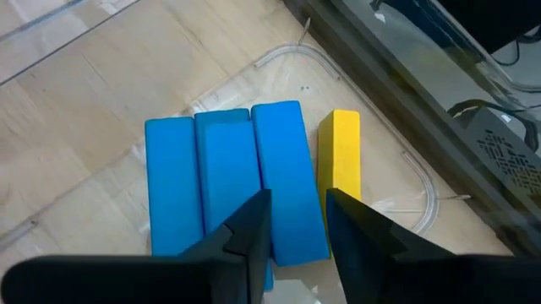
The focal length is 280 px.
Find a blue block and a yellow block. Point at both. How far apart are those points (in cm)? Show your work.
Blue block: pixel (287, 170), depth ~ 13.0 cm
Yellow block: pixel (338, 160), depth ~ 14.2 cm
Gap across the image ~ 2.7 cm
Depth gap = 14.2 - 13.0 = 1.2 cm
Total distance = sqrt(gap across the image**2 + depth gap**2) = sqrt(2.7**2 + 1.2**2) = 3.0 cm
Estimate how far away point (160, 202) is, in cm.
13.3
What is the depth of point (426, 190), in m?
0.171
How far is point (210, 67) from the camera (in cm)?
17.1
